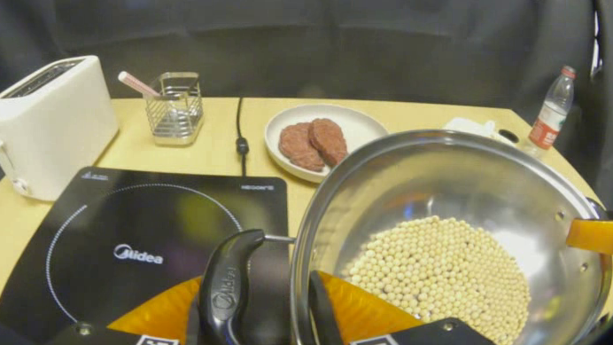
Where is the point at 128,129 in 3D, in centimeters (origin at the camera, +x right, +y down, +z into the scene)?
(-35.6, -8.8, 48.4)

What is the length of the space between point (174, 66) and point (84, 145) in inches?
12.92

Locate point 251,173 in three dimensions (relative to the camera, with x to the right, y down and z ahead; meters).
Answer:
(-0.085, 0.002, 0.432)

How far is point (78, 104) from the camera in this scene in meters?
0.319

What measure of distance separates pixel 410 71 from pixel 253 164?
0.499 metres

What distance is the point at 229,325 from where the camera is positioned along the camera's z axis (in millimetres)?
94

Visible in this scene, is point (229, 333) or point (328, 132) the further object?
point (328, 132)

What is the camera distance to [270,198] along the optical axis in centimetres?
32.0

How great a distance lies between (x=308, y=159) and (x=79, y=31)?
64.2 centimetres

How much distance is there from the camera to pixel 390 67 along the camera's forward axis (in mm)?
646

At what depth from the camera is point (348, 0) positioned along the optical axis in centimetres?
51.7

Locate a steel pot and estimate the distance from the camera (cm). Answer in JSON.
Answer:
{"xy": [454, 183], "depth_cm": 24.4}

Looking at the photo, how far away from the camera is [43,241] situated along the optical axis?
20.3 centimetres

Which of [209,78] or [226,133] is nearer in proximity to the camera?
[226,133]

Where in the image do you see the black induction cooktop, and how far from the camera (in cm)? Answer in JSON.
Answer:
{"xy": [118, 246], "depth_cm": 23.0}

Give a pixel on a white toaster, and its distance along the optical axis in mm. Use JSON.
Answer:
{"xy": [51, 121], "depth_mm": 263}

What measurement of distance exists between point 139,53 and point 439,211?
68.3 cm

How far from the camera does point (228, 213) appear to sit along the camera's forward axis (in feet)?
0.959

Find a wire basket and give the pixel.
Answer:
(174, 107)

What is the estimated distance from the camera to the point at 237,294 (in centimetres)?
10.6

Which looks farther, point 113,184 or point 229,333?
point 113,184
